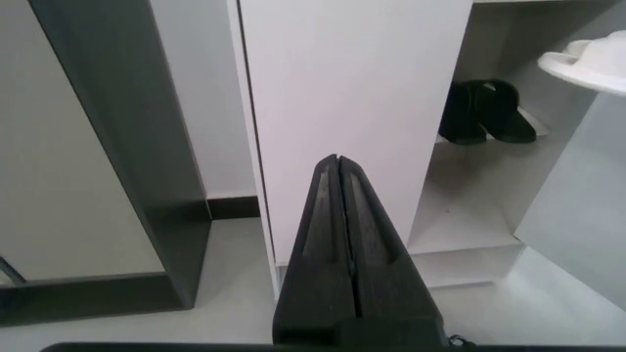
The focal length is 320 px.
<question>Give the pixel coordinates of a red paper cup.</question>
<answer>I don't see the red paper cup anywhere in the frame.</answer>
<question>Determine whether the floor at (235, 274) is positioned at a distance of less than 1 m from the camera. True or false?</question>
<answer>true</answer>
<question>farther from camera: point (457, 217) or point (420, 76)?</question>
<answer>Looking at point (457, 217) and point (420, 76), the one further back is point (457, 217).</answer>
<question>depth from camera for point (519, 118)
(in metres)</question>
<answer>The estimated depth of point (519, 118) from the camera is 0.524 m.</answer>
